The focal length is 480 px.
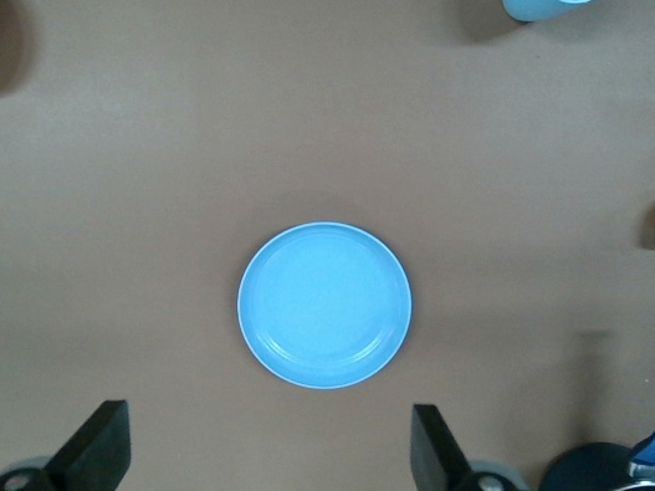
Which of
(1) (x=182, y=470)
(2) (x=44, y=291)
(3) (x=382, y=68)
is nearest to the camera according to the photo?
(3) (x=382, y=68)

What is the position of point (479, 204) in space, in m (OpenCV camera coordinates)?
(0.173, -0.047, 0.557)

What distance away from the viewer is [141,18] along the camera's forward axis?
0.51 meters

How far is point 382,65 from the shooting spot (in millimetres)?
526

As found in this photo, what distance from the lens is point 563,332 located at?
0.59 m

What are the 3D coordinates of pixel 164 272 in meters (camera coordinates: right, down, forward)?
(-0.193, 0.032, 0.561)

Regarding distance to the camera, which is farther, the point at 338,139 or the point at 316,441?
the point at 316,441

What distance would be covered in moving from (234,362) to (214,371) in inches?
1.08

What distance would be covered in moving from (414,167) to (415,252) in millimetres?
99

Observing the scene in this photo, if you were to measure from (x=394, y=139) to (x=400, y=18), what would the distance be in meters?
0.13

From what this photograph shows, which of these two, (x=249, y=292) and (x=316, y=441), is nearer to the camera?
(x=249, y=292)

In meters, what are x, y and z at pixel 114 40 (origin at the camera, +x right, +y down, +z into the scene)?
(-0.233, -0.225, 0.513)

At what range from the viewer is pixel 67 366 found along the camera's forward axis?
57.9cm

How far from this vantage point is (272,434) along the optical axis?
1.976 ft

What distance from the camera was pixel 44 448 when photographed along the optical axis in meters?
0.60

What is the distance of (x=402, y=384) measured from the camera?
59.5 centimetres

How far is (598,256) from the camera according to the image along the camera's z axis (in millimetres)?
572

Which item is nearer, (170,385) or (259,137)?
(259,137)

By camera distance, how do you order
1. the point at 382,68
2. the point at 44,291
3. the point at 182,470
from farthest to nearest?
1. the point at 182,470
2. the point at 44,291
3. the point at 382,68

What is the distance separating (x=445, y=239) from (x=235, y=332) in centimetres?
27.2

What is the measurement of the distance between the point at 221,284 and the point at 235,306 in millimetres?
32

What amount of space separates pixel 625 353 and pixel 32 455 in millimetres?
753

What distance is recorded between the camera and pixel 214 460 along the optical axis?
60.7 cm
